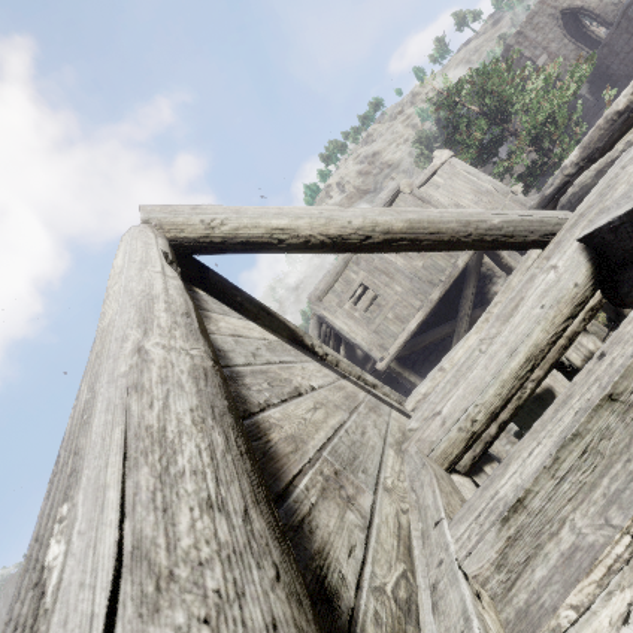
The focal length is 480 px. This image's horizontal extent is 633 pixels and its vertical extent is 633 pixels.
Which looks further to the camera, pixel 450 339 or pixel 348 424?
pixel 450 339

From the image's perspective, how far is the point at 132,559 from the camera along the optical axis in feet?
1.97

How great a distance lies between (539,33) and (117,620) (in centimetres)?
3507

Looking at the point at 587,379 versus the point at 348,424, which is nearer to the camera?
the point at 587,379

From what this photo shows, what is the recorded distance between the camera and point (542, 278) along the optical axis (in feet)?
12.7

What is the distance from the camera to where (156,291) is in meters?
2.00

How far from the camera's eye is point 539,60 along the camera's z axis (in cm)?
2847

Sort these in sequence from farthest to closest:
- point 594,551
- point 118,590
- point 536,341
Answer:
point 536,341, point 594,551, point 118,590

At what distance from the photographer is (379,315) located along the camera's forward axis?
47.3 ft

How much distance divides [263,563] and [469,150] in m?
20.9

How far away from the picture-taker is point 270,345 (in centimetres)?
444

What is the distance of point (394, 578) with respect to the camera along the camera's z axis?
5.13 feet

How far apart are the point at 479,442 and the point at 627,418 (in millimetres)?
3911

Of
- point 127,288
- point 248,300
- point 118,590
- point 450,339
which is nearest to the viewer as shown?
point 118,590

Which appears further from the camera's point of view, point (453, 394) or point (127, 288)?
point (453, 394)

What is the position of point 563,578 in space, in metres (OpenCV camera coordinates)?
(0.69, 0.73, 1.24)

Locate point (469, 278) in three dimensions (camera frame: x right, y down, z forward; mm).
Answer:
(4626, -1100, 14413)

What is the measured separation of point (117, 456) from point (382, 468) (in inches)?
91.5

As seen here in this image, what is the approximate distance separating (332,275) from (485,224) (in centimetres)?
970

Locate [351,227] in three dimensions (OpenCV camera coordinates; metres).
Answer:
(0.35, -0.86, 4.84)

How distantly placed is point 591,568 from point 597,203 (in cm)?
353

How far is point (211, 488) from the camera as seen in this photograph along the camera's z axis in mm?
782

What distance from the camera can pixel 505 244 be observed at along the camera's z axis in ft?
17.7
